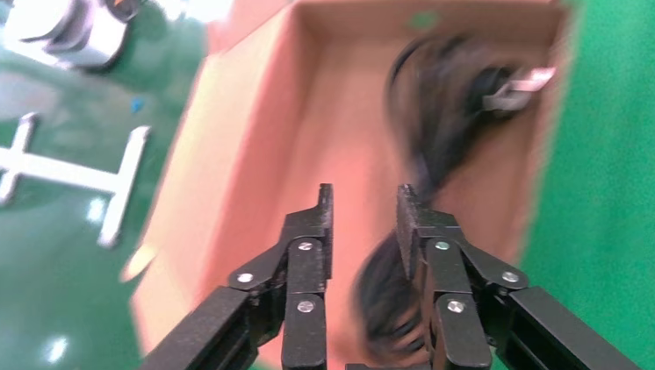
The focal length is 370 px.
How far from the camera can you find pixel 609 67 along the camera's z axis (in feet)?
0.819

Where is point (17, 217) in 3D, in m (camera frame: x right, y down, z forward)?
(-0.364, 0.039, 0.462)

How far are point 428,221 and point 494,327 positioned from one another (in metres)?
0.040

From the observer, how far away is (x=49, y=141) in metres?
0.468

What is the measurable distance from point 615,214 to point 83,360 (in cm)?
47.5

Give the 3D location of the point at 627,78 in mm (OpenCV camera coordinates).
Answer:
(193, -68, 243)

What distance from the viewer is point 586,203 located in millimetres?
241

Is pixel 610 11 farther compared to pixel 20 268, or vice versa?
pixel 20 268

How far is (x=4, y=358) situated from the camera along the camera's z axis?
0.425m

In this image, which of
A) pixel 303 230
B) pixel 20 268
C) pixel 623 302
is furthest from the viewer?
pixel 20 268

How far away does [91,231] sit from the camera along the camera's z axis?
417mm

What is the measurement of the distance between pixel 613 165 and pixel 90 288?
0.473 m

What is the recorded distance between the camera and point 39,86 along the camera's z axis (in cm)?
49.0

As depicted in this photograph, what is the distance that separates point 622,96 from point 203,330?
0.283m

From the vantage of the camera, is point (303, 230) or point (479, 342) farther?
point (303, 230)

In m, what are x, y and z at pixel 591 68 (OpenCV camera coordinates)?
(0.178, -0.078, 0.255)

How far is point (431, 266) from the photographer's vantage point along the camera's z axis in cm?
10.6

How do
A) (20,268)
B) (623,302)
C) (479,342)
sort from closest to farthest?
(479,342), (623,302), (20,268)

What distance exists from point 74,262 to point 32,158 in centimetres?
15.1

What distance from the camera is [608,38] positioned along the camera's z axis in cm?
25.3

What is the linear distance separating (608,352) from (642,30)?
258 millimetres

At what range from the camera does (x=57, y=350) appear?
0.401 meters

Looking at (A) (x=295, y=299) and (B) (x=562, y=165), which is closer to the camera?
(A) (x=295, y=299)
